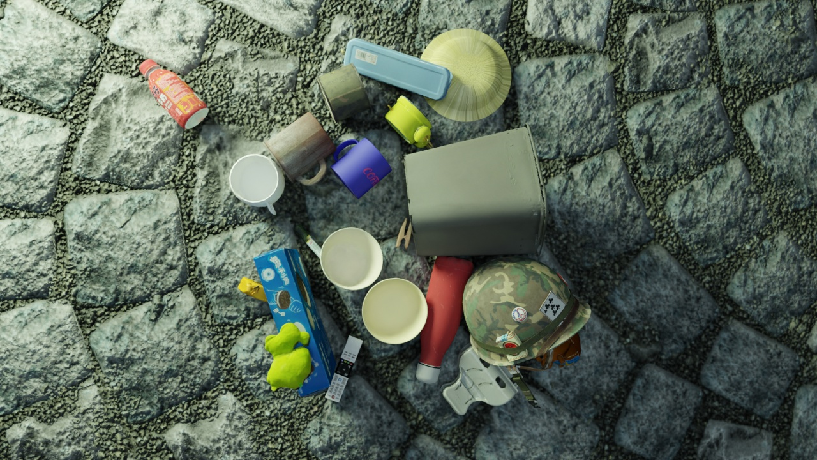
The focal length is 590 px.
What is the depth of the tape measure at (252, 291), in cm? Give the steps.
Edge pixels: (237, 286), (266, 298)
Real size ~ 5.8 cm
Size in pixels = sqrt((266 - 237)**2 + (298 - 286)**2) = 31 px
Distance = focal length * real size / size in pixels = 590 * 5.8 / 31 = 110.4 cm
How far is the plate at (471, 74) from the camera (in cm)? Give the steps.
Edge pixels: (465, 28), (465, 121)
Real size ~ 18.0 cm
Size in pixels = 121 - 28 = 93 px
Distance = focal length * real size / size in pixels = 590 * 18.0 / 93 = 114.2 cm
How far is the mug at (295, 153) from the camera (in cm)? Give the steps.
Edge pixels: (286, 127), (321, 178)
Real size ~ 11.4 cm
Size in pixels = sqrt((321 - 286)**2 + (178 - 127)**2) = 62 px
Distance = focal length * real size / size in pixels = 590 * 11.4 / 62 = 108.5 cm
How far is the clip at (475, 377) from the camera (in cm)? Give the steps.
Edge pixels: (460, 356), (517, 392)
Real size ~ 12.6 cm
Size in pixels = sqrt((517 - 460)**2 + (392 - 356)**2) = 67 px
Distance = focal length * real size / size in pixels = 590 * 12.6 / 67 = 111.0 cm
